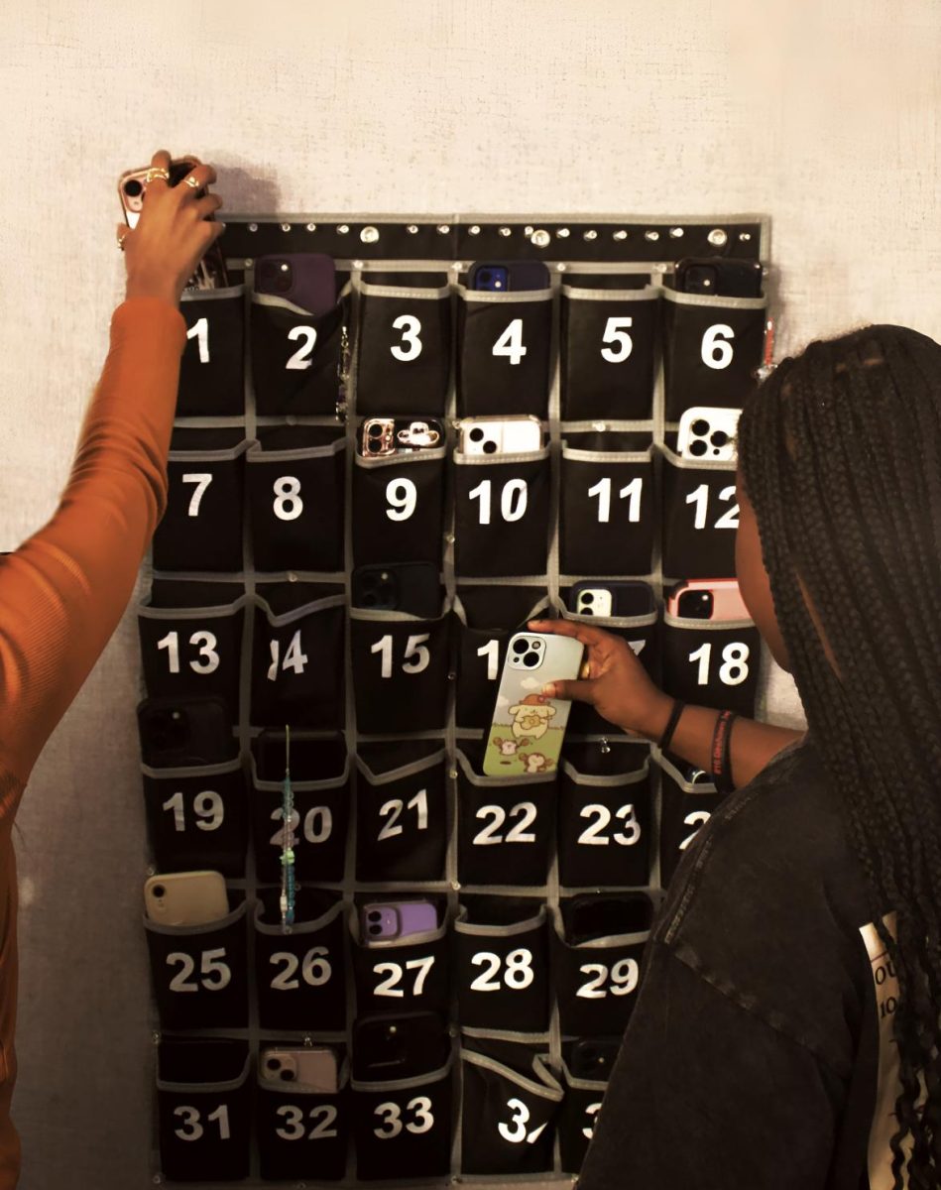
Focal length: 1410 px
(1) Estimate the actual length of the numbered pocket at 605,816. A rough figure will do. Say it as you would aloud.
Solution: fourteen centimetres
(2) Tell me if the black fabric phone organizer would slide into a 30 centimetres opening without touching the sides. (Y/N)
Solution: N
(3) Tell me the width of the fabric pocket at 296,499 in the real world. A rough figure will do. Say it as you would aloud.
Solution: nine centimetres
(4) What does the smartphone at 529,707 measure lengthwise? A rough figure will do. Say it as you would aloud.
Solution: fourteen centimetres
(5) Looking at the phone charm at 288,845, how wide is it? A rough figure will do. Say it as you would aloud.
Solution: one centimetre
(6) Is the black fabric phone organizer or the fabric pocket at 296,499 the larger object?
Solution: the black fabric phone organizer
